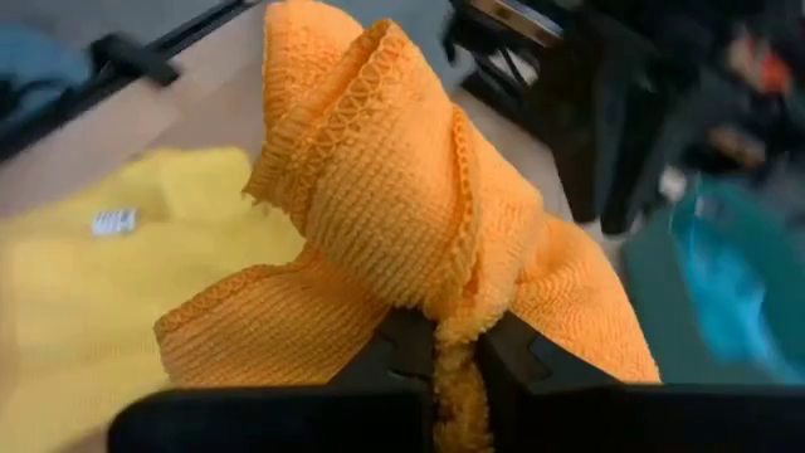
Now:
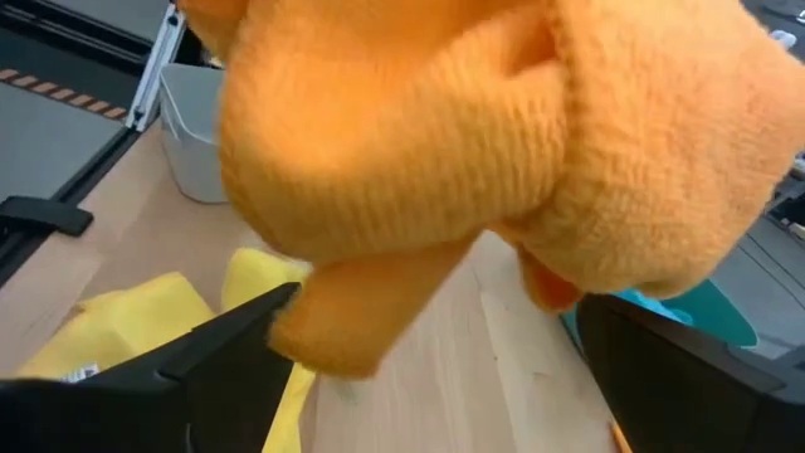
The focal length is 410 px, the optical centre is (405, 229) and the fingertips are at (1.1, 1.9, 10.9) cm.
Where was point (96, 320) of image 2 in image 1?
[148, 172]
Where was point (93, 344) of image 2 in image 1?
[140, 194]
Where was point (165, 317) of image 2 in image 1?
[211, 192]
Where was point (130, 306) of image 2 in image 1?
[181, 170]
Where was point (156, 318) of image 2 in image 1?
[202, 190]
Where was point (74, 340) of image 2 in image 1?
[125, 184]
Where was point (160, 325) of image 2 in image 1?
[204, 197]
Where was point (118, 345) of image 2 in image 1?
[163, 202]
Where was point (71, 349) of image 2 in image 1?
[120, 191]
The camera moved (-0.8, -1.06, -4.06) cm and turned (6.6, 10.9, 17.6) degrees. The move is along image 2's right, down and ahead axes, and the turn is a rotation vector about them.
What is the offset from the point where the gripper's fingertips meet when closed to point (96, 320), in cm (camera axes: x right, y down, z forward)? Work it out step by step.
In image 1: (148, 172)
Lens distortion: small
Without the rotation = (148, 172) rotated by (-6.6, -10.9, -17.6) degrees = (25, 320)
Shift in x = 25 - 96 = -71 px
Pixels from centre = 25 - 405 = -380 px
Depth = (focal length * move right - pixels from centre * move ahead) / shift = (410 * (-0.8) - (-380) * (-4.06)) / (-71) = (-328 - 1542.8) / (-71) = -1870.8 / (-71) = 26.3 cm
Right of the camera: about -20.1 cm
Down from the camera: about 5.9 cm
From the fingertips = (right, down, depth) - fingertips = (-20.1, 5.9, 26.3) - (1.1, 1.9, 10.9) = (-21.2, 4.0, 15.4) cm
Between the fingers? no
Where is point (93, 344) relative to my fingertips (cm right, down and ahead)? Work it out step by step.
In image 1: (140, 194)
Lens distortion: small
Without the rotation = (140, 194) rotated by (-6.6, -10.9, -17.6) degrees = (20, 348)
Shift in x = 20 - 93 = -73 px
Pixels from centre = 20 - 405 = -385 px
Depth = (focal length * move right - pixels from centre * move ahead) / shift = (410 * (-0.8) - (-385) * (-4.06)) / (-73) = (-328 - 1563.1) / (-73) = -1891.1 / (-73) = 25.9 cm
Right of the camera: about -20.0 cm
Down from the camera: about 7.4 cm
From the fingertips = (right, down, depth) - fingertips = (-20.0, 7.4, 25.9) - (1.1, 1.9, 10.9) = (-21.1, 5.5, 15.0) cm
Between the fingers? no
